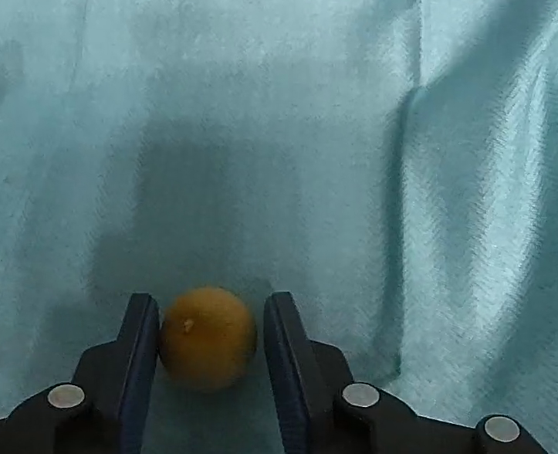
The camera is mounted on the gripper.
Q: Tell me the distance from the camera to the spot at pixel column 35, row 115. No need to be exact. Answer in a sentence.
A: The spot at pixel column 35, row 115 appears at a camera distance of 16 centimetres.
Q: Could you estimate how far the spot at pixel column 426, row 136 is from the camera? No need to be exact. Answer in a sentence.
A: Measured from the camera, the spot at pixel column 426, row 136 is 14 centimetres away.
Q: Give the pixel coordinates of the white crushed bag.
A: This image doesn't seem to have a white crushed bag in it.
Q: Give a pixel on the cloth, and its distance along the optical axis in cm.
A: column 292, row 118, 16 centimetres
